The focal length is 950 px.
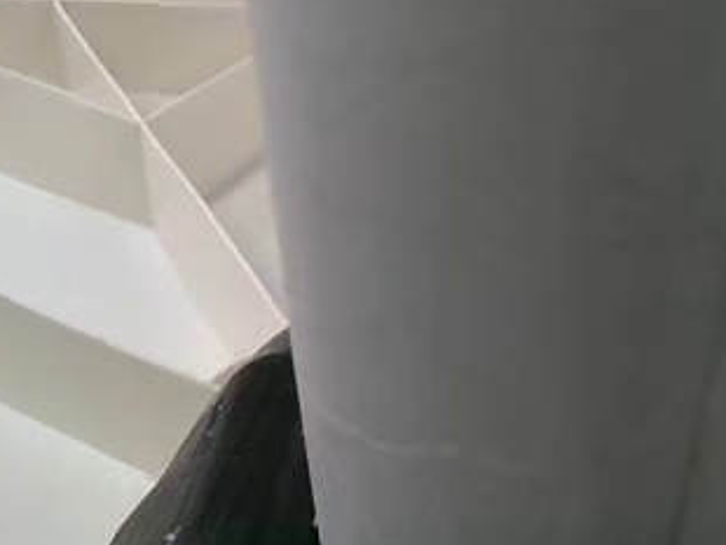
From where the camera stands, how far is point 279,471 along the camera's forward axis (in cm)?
6.4

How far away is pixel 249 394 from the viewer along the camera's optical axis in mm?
70

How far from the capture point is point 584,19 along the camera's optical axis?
43 mm

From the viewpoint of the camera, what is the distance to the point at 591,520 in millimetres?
50

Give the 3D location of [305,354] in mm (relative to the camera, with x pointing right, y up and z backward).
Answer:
(-3, -5, -56)

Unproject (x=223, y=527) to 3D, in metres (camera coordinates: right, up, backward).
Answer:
(-0.008, -0.016, -0.060)

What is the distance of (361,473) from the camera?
55 millimetres

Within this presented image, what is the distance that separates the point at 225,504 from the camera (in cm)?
6.1

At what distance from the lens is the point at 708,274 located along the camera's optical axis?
48 mm

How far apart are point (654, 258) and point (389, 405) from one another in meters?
0.016

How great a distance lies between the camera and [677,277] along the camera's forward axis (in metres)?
0.048

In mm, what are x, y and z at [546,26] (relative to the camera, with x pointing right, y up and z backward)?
(9, 11, -43)

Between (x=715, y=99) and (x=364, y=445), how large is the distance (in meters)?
0.026

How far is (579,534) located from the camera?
0.165ft
